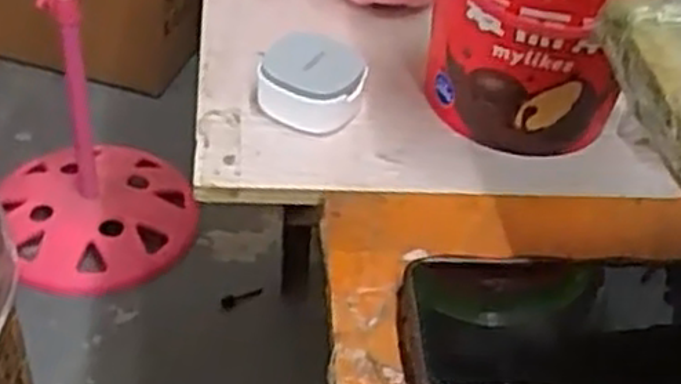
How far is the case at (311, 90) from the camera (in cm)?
53.2
